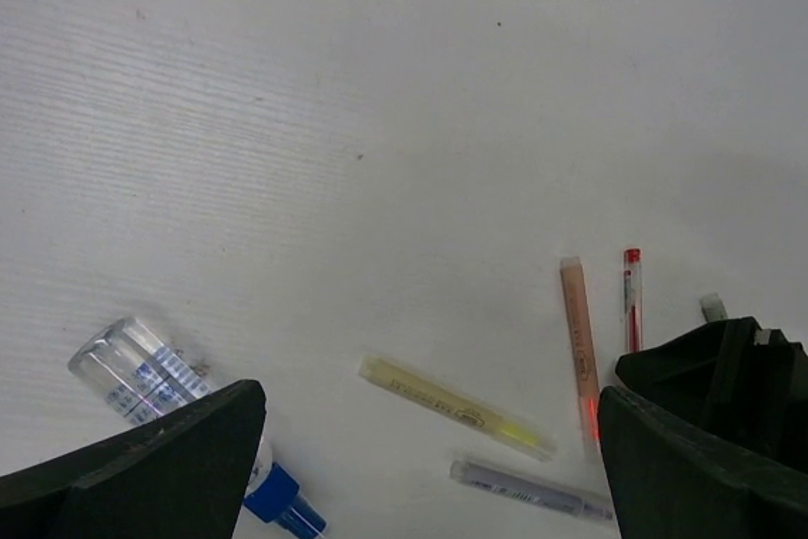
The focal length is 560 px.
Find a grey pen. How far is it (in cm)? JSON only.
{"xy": [584, 505], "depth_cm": 32.0}
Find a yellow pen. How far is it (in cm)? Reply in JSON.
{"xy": [383, 372], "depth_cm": 27.9}
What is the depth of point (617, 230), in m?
0.330
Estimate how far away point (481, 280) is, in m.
0.301
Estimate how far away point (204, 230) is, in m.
0.253
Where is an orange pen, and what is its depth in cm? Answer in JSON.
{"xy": [571, 268], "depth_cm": 31.7}
